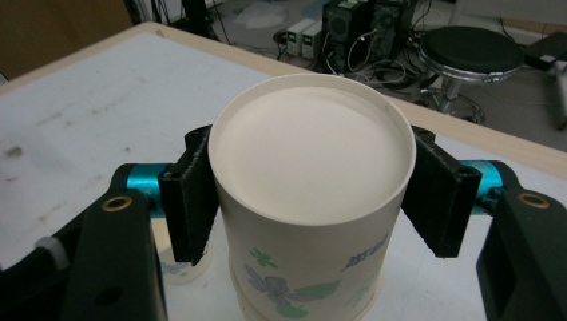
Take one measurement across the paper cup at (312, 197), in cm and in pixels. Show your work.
True size ≈ 5.1 cm
Endpoints: (220, 196), (402, 198)
Size in pixels = √((402 - 220)² + (198 - 196)²) = 182 px
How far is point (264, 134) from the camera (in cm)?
9.6
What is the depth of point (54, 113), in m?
0.45
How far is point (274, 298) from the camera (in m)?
0.10
